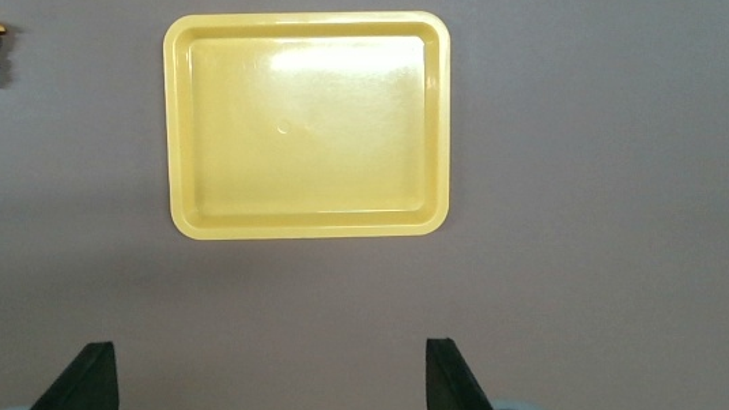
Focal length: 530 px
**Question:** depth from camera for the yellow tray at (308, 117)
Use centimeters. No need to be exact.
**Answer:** 64 centimeters

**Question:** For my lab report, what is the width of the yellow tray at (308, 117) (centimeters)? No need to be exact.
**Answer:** 33 centimeters

